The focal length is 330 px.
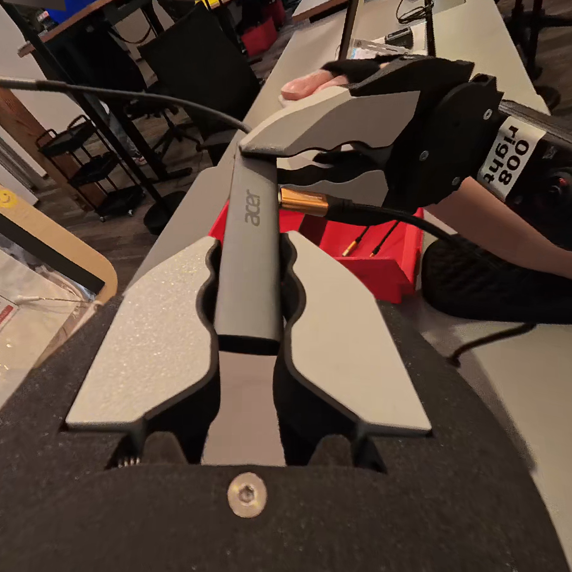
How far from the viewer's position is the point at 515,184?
190 millimetres

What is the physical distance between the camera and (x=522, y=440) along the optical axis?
0.331 metres

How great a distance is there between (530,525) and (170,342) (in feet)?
0.232

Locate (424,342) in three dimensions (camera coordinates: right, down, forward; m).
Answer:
(0.033, 0.013, 0.086)

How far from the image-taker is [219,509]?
0.163ft

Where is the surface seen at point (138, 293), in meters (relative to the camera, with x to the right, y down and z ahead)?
(-0.042, 0.002, 0.091)

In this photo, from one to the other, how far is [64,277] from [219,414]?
0.905 ft

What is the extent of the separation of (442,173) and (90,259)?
451 mm

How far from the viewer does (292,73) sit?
4.074 feet

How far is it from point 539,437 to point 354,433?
348 mm

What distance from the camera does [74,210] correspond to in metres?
3.056

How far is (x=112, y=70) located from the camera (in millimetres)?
2290

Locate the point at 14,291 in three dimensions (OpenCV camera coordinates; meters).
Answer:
(-0.333, 0.006, 0.376)

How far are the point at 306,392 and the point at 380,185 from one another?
156 mm

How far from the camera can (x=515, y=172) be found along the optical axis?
7.47 inches

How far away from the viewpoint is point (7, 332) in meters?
0.364

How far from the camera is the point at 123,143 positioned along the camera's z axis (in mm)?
2777

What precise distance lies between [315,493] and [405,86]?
17.6cm
